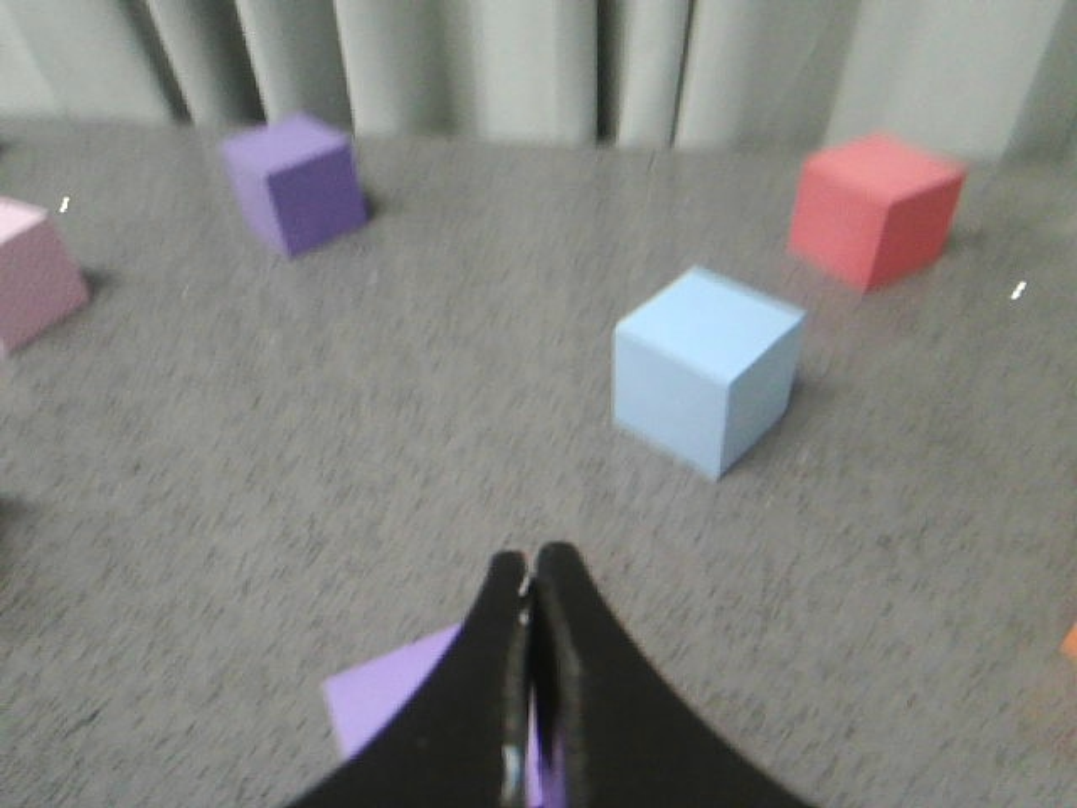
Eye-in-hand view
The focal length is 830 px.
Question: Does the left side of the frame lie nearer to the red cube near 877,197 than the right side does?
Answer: no

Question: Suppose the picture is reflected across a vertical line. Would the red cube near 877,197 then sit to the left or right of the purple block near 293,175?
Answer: left

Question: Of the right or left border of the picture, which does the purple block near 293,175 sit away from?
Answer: right

